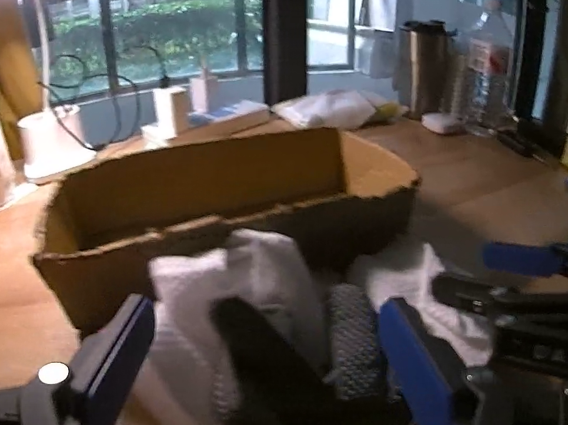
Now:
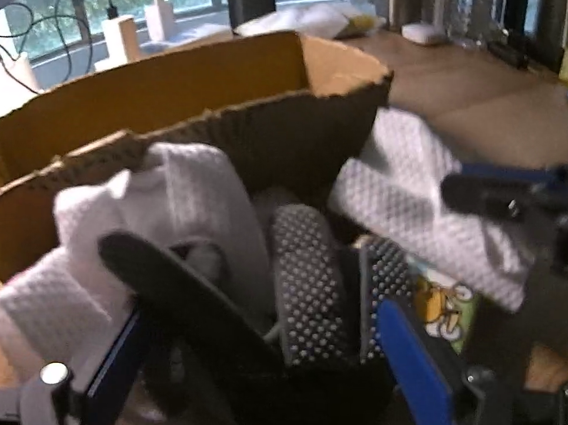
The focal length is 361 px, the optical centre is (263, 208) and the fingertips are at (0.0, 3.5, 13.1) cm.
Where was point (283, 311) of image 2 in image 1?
[338, 362]
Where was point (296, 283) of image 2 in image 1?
[348, 342]
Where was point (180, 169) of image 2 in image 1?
[264, 253]
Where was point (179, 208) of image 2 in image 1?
[260, 282]
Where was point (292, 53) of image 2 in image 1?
[332, 148]
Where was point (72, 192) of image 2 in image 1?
[171, 260]
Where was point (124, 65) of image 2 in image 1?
[188, 143]
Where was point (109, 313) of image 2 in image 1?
[205, 357]
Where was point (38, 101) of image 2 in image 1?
[110, 166]
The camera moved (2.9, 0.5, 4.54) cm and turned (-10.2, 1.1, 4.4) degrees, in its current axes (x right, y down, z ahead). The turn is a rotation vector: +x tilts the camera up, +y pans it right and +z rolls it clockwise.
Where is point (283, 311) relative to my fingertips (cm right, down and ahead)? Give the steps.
Match in image 1: (338, 362)
Lens distortion: too large to triangulate
Depth by eye ≈ 11.7 cm
Right of the camera = (x − centre x) × depth / focal length = (283 − 263) × 11.7 / 361 = 0.6 cm
Down from the camera = (y − centre y) × depth / focal length = (311 − 208) × 11.7 / 361 = 3.3 cm
From the fingertips = (right, down, depth) − fingertips = (0.6, 3.3, 11.7) − (0.0, 3.5, 13.1) = (0.6, -0.2, -1.4) cm
Would closing now pinch that exact spot? yes
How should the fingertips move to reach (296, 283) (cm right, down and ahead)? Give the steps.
Match in image 1: (348, 342)
Lens distortion: too large to triangulate
Depth by eye ≈ 12.3 cm
Right of the camera = (x − centre x) × depth / focal length = (296 − 263) × 12.3 / 361 = 1.1 cm
Down from the camera = (y − centre y) × depth / focal length = (283 − 208) × 12.3 / 361 = 2.6 cm
From the fingertips = (right, down, depth) − fingertips = (1.1, 2.6, 12.3) − (0.0, 3.5, 13.1) = (1.1, -0.9, -0.8) cm
Would closing now pinch that exact spot? maybe
